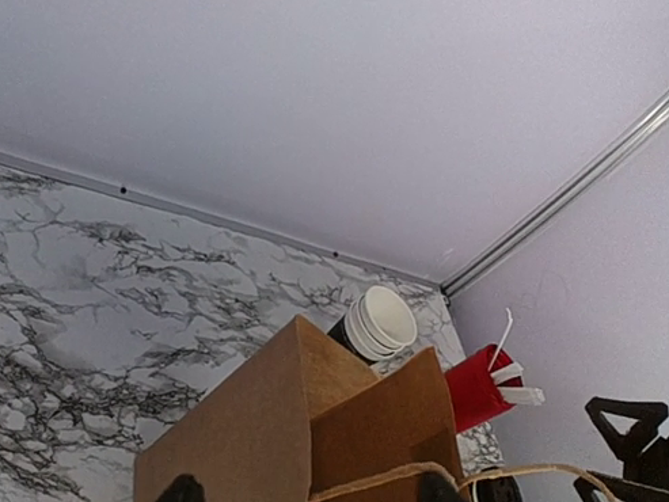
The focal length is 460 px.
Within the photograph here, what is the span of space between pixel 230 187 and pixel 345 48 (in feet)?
0.924

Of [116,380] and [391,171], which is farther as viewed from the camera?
[391,171]

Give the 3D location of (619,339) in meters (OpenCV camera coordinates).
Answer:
(0.541, 0.164, 0.743)

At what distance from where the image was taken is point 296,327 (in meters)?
0.230

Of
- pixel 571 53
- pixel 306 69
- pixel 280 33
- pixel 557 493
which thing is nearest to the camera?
pixel 280 33

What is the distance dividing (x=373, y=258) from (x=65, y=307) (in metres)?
0.614

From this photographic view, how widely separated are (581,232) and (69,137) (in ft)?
3.089

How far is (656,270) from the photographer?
718 mm

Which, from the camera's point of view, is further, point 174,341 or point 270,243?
point 270,243

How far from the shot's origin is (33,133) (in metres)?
0.521

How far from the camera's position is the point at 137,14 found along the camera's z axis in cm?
45.0

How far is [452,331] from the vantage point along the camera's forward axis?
0.957m

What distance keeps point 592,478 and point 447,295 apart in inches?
32.42

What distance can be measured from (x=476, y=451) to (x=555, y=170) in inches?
22.12

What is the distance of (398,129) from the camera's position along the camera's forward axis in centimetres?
68.6

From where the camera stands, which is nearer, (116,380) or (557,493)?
(116,380)

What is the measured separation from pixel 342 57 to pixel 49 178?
43.2 centimetres

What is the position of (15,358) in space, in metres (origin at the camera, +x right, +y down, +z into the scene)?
(-0.325, 0.111, 0.381)

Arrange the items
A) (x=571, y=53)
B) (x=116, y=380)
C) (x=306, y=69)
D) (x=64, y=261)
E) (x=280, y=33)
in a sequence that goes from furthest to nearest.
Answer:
(x=571, y=53) → (x=306, y=69) → (x=280, y=33) → (x=64, y=261) → (x=116, y=380)

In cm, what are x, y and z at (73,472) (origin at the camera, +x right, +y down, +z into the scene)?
(-24.8, 21.4, 35.5)

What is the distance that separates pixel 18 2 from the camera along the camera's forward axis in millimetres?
384

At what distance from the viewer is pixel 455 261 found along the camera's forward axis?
101.5 centimetres

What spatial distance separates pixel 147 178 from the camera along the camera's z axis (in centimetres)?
63.9
